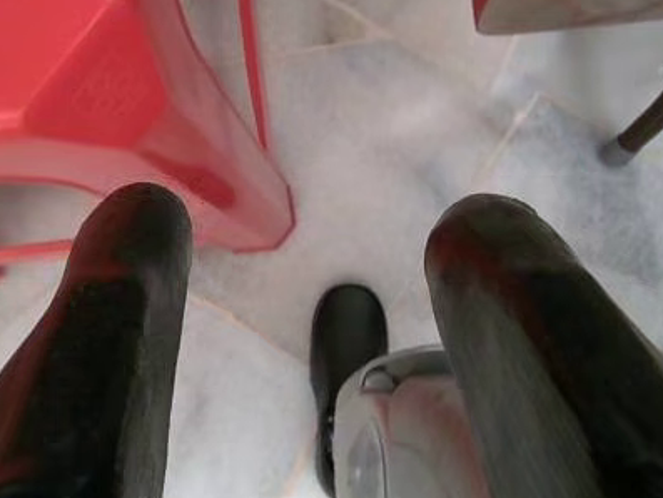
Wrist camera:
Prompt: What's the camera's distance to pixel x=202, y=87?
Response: around 317 millimeters

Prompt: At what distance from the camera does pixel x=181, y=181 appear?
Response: around 323 millimeters

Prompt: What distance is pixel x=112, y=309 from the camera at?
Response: around 68 millimeters

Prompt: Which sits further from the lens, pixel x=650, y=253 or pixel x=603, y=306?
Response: pixel x=650, y=253

